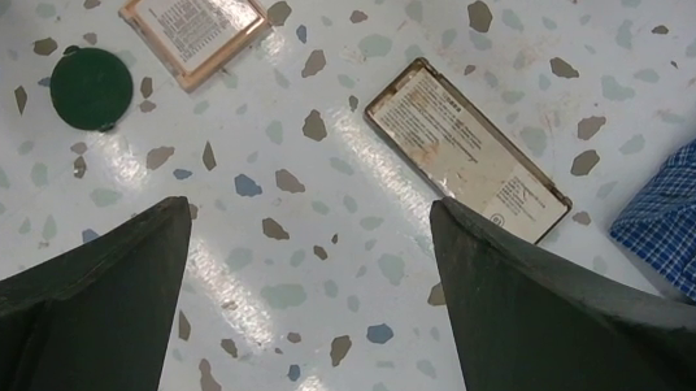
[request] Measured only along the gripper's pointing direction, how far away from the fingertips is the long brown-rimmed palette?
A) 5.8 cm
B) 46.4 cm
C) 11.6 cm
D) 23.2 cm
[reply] C) 11.6 cm
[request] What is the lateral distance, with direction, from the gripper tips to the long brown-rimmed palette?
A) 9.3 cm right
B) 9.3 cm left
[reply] A) 9.3 cm right
